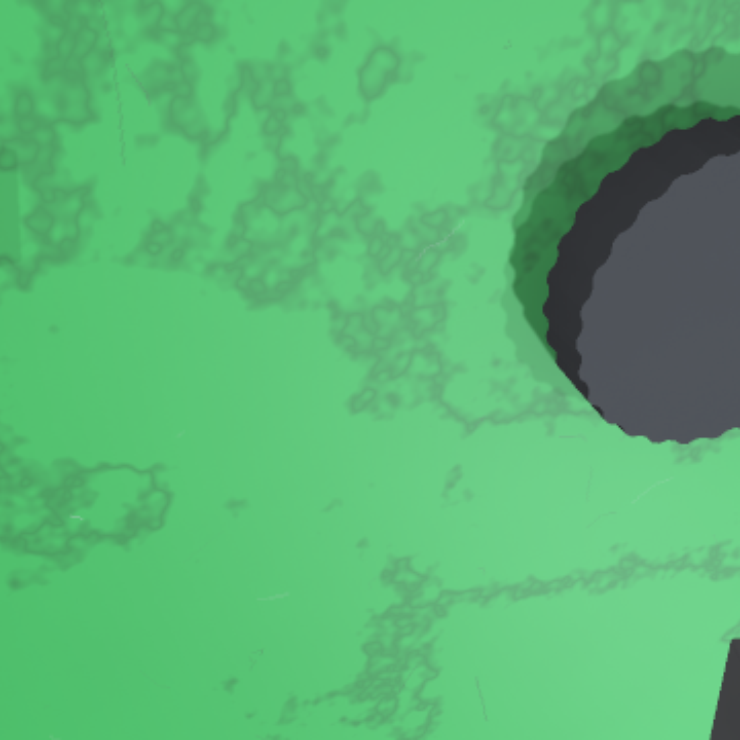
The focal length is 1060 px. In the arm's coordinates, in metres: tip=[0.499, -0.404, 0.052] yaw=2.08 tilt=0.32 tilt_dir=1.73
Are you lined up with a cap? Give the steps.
Cap: pixel (712, 278)
Spot straight below the gripper: (196, 318)
Error right in the picture ~ 0.088 m
Error up in the picture ~ 0.001 m
Picture right, in the arm's axes = (cos(yaw), sin(yaw)) = (cos(2.08), sin(2.08)) = (-0.487, 0.873)
Picture up, in the arm's axes = (-sin(yaw), cos(yaw)) = (-0.873, -0.487)
Move = error right * picture right + error up * picture up = 0.088 * (-0.487, 0.873) + 0.001 * (-0.873, -0.487) = (-0.044, 0.076) m
Target = tip + move = (0.499, -0.404) + (-0.044, 0.076) = (0.455, -0.328) m
Distance to move = sqrt((-0.044)**2 + 0.076**2) = 0.088 m
Lined up (within 0.02 m)? 0.088 >= 0.02, so no
